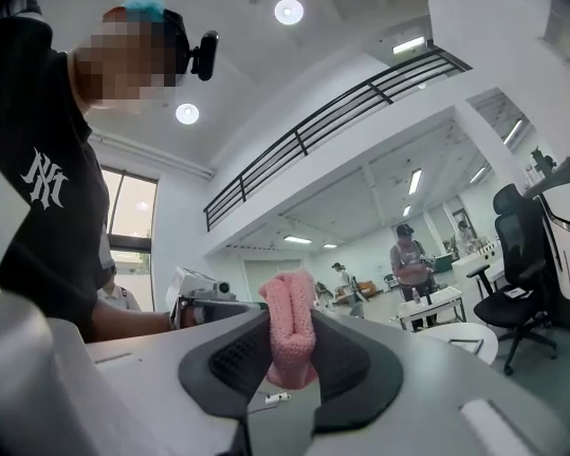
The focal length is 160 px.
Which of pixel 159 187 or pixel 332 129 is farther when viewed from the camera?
pixel 159 187

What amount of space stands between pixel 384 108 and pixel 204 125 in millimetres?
3988

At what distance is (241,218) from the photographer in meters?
3.04

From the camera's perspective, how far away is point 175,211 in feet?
12.10

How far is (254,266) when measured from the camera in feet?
16.11

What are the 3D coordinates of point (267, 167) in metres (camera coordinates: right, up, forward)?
(-0.367, 1.215, 3.117)

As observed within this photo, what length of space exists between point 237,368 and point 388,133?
2.46 metres

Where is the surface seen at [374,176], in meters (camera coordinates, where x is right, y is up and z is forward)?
(1.770, 1.035, 2.833)

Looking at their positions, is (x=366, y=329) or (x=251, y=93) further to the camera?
(x=251, y=93)

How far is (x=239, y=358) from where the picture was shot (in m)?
0.07

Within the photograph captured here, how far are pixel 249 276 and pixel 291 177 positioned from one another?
3285 mm

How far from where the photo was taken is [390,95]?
1.79 meters

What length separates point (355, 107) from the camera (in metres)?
2.15

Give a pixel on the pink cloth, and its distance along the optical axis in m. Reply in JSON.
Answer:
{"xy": [290, 338], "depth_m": 0.082}

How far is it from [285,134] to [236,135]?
1.78 meters

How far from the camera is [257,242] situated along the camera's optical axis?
4.55 m

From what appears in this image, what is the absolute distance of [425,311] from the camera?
1.20m

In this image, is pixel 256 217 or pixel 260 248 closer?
pixel 256 217
